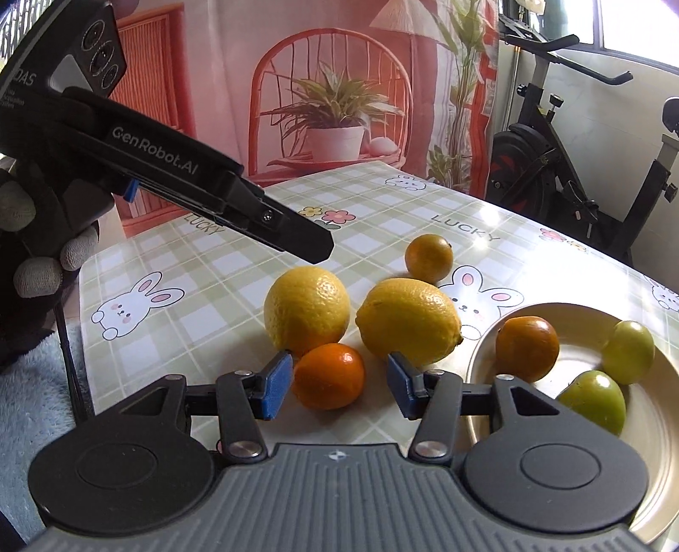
the point at (562, 128) z-depth: 99.6 centimetres
est. distance the point at (562, 128) to the point at (255, 254): 140.4 centimetres
spatial distance the point at (102, 173) to the point at (558, 252): 43.9 centimetres
the point at (558, 252) depth from viewpoint: 32.4 centimetres
camera-to-point at (255, 254) distance: 32.6 centimetres
farthest of the point at (406, 158) and the point at (102, 173): The point at (406, 158)
foreground pick, the point at (355, 254) vs the point at (388, 26): The point at (355, 254)
